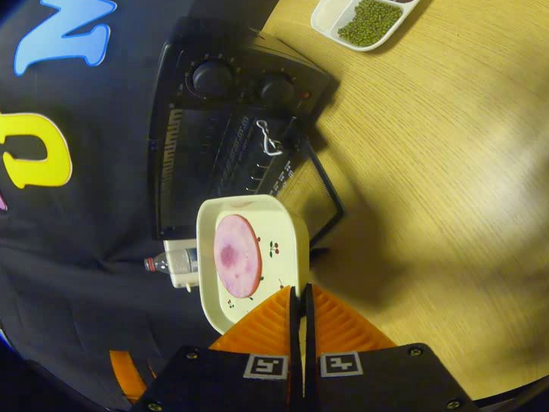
sensor-to-cream plate located at <282, 232> distance:
15.7 cm.
measured depth of pixel <259, 147>:
26.0 cm.
pixel <163, 138> range from camera:
21.6 cm.
which farther pixel <306, 178> vs pixel <468, 333>:
Pixel <306, 178>.
camera range to pixel <479, 184>:
12.2 cm.
sensor-to-pixel <488, 110> distance:
10.3 cm.
distance from the cream plate located at <282, 232> to pixel <488, 110>:
17.7 cm.
pixel <354, 72> depth (from camera):
20.9 cm.
